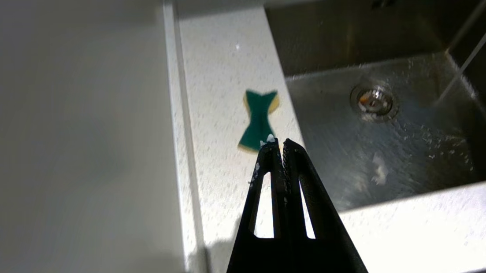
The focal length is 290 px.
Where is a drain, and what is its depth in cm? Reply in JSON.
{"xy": [372, 101], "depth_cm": 67.3}
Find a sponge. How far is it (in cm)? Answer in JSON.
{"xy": [261, 104], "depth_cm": 40.8}
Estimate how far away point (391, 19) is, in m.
0.62
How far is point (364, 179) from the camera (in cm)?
59.4
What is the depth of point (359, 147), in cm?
62.5
